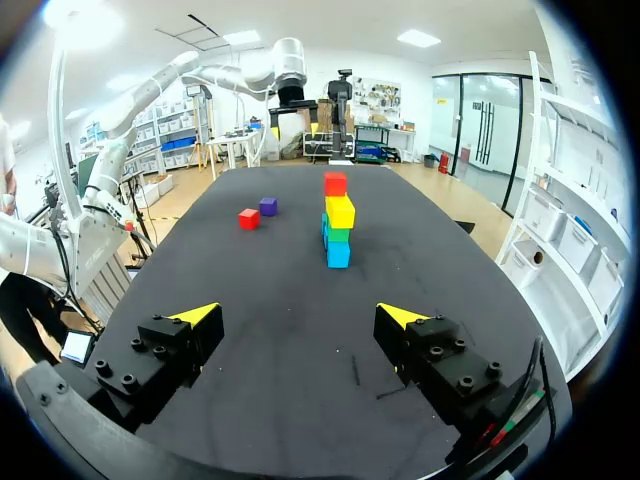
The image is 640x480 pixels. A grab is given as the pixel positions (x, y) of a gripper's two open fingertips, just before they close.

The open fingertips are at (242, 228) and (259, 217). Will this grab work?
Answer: Yes

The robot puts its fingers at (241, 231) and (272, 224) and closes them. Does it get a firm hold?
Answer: No

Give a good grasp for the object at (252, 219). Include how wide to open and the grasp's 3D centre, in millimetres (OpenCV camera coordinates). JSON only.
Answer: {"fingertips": [[235, 225], [265, 220]], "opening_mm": 61, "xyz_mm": [-112, -21, 414]}

